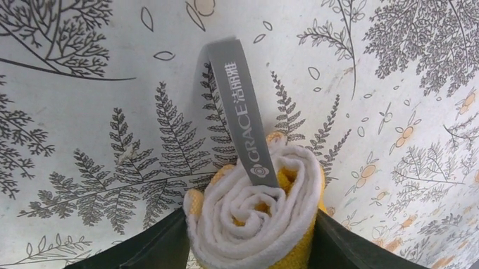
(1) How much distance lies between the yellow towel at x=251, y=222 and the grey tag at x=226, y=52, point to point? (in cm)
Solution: 6.5 centimeters
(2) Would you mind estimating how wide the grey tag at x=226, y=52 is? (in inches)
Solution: 0.5 inches
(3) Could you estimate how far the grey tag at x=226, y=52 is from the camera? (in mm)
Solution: 109 millimeters
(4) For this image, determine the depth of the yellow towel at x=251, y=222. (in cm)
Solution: 12.2 centimeters
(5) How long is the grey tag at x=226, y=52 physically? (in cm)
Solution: 5.8 centimeters
